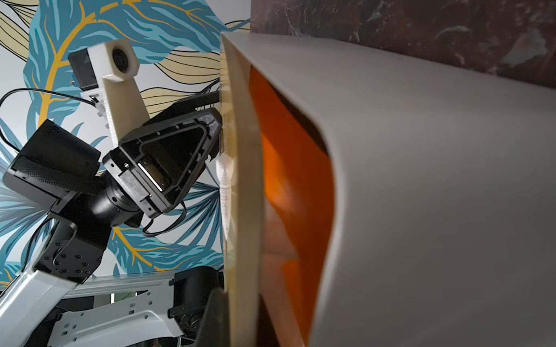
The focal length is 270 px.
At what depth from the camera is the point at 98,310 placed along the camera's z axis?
1.358ft

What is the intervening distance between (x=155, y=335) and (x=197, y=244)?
0.377m

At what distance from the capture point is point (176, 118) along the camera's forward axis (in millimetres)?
194

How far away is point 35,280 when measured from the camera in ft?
0.941

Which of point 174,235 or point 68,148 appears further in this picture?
point 174,235

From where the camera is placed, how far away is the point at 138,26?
50.2cm

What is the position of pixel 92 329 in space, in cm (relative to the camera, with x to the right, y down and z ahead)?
(-27.9, 21.6, 39.1)

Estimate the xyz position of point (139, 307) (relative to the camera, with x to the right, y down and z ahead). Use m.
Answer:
(-0.215, 0.190, 0.410)

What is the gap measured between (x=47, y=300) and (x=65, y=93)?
0.401 m

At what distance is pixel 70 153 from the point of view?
23.9 cm

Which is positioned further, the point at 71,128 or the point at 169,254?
the point at 169,254

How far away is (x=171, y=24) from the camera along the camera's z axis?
0.521 m

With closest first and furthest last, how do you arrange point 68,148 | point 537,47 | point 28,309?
point 537,47, point 68,148, point 28,309

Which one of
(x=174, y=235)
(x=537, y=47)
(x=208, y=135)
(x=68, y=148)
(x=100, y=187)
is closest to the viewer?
(x=537, y=47)

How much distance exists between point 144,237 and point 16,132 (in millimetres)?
376

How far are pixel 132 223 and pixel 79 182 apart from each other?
0.222 ft

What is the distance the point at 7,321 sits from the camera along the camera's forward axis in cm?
31.1

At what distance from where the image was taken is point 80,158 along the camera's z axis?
24.5 centimetres

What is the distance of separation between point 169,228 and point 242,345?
73.5 centimetres

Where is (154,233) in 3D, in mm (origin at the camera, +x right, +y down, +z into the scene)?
(-343, 153, 725)

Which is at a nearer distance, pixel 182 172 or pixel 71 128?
pixel 182 172

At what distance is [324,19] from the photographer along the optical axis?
242 millimetres

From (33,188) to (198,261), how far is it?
620mm
